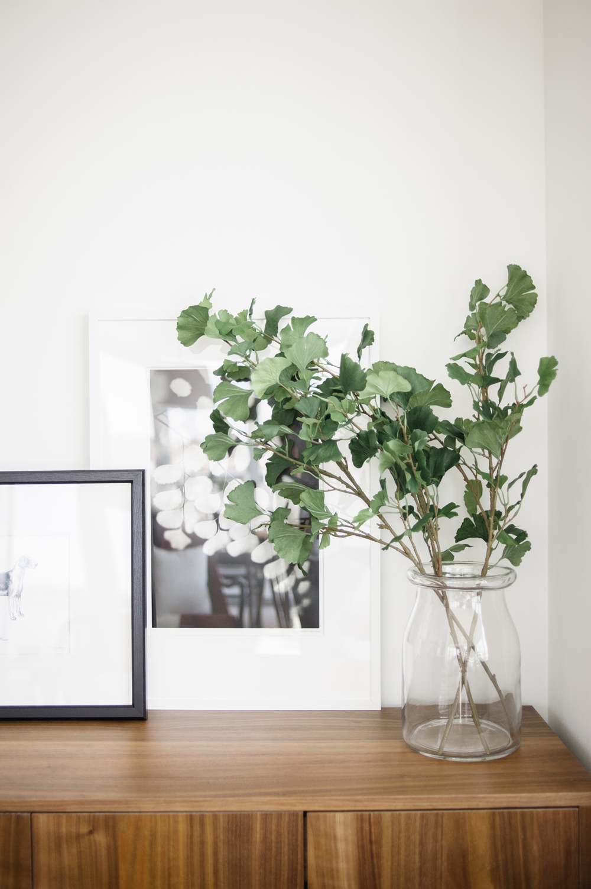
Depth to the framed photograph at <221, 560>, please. about 1157 millimeters
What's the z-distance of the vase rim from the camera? about 1015 millimeters
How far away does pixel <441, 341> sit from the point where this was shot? about 1166 millimeters
